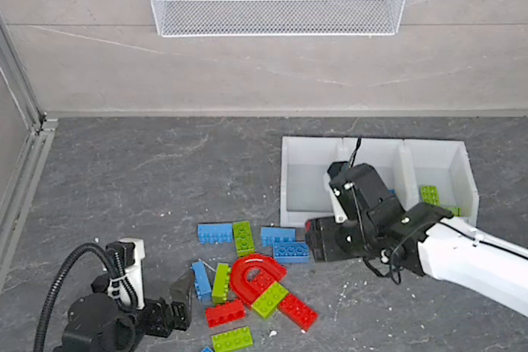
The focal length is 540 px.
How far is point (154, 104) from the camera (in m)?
1.25
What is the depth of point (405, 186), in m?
1.02
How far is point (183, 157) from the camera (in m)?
1.16
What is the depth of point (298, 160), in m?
1.10
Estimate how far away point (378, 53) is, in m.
1.14
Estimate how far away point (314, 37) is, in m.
1.10
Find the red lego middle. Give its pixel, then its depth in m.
(303, 315), 0.915 m
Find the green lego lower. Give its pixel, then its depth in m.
(244, 335), 0.899 m
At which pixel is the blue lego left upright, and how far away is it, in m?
(204, 288), 0.932 m
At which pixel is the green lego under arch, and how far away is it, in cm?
(270, 300), 93.0 cm
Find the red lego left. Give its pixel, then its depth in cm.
(229, 310), 91.9 cm
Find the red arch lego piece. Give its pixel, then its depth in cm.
(251, 276), 97.3 cm
